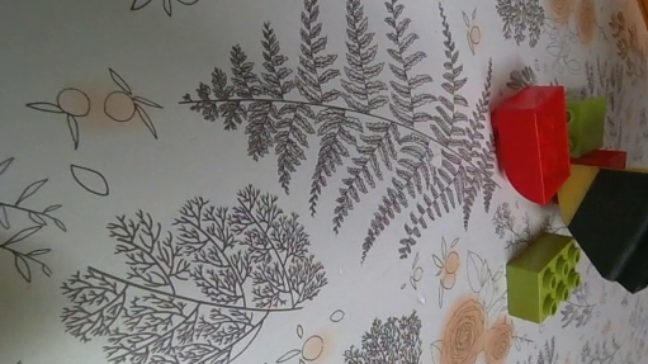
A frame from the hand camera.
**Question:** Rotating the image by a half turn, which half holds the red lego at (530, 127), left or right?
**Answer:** Left

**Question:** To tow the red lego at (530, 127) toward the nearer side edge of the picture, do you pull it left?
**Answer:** No

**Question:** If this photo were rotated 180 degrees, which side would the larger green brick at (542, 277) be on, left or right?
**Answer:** Left

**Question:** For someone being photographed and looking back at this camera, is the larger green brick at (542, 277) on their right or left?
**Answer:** Left

